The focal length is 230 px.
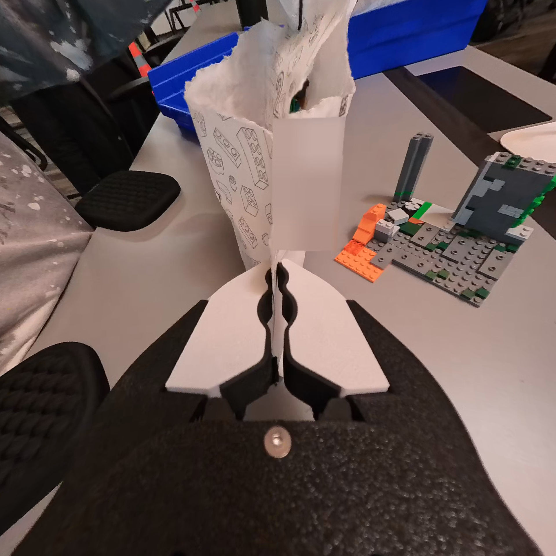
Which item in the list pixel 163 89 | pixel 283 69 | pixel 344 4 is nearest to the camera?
pixel 344 4

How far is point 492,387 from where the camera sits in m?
0.169

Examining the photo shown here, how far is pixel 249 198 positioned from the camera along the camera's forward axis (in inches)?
5.25

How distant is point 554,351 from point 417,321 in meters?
0.092

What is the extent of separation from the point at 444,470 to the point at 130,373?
3.17 inches

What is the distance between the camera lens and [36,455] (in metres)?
0.181

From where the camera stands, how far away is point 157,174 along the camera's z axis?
1.326 feet

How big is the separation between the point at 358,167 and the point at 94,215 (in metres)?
0.413

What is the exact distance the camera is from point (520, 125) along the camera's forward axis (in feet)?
1.087

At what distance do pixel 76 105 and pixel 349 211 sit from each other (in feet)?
3.404

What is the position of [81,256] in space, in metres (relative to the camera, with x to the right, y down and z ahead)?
(-0.288, -0.031, 0.343)

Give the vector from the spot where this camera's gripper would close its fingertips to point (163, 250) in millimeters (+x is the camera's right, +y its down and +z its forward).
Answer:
(-156, -29, 174)

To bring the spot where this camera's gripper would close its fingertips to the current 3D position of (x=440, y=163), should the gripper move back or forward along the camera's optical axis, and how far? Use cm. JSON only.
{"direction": "forward", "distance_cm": 17.3}

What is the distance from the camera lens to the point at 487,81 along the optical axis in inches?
16.45

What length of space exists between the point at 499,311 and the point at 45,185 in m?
0.548

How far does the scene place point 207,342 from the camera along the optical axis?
77 mm

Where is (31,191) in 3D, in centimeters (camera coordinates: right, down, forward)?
(-32.5, -11.4, 30.8)

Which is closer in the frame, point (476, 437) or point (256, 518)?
point (256, 518)

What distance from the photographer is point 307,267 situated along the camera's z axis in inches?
10.21

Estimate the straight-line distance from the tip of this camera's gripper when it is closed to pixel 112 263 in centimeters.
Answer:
28.9

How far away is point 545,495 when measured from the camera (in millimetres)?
137

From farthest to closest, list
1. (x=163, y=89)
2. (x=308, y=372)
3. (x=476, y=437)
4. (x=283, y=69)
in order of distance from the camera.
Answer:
(x=163, y=89)
(x=476, y=437)
(x=283, y=69)
(x=308, y=372)

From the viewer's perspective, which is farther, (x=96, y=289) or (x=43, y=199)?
(x=43, y=199)

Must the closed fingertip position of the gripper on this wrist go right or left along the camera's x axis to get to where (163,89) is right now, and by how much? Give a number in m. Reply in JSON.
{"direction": "left", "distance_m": 0.254}

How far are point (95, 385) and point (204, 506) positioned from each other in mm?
236

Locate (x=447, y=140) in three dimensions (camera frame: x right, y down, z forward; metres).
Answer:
(0.249, -0.202, 0.342)

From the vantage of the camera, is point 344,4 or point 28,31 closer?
point 344,4
